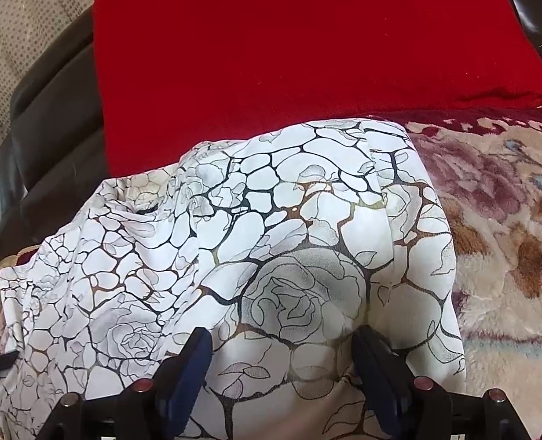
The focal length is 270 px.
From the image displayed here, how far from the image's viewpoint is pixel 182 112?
0.39 metres

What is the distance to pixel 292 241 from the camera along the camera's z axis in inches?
5.11

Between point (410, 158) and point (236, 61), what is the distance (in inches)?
12.98

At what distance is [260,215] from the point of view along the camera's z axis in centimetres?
15.7

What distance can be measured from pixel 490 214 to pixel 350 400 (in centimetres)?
16.2

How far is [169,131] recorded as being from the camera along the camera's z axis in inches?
15.47

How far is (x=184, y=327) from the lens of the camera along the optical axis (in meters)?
0.13

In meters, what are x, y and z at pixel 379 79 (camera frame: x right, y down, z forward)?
(0.150, -0.207, 0.327)

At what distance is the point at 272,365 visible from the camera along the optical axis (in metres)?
0.10

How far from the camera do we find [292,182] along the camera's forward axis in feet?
0.50

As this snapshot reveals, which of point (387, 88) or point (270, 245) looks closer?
point (270, 245)

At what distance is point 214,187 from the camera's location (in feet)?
0.64

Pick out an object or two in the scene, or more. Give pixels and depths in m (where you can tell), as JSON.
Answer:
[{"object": "red cushion", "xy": [296, 46], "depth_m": 0.343}, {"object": "dark leather sofa", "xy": [45, 134]}, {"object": "flat garment", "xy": [296, 235], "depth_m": 0.131}, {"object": "floral blanket", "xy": [538, 235]}]

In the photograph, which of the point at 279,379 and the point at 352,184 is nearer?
the point at 279,379

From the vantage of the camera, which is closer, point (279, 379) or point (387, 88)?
point (279, 379)

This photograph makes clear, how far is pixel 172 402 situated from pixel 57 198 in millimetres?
612

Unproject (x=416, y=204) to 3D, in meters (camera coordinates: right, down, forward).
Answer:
(0.072, -0.010, 0.121)

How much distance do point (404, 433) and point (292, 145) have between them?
16.7 cm
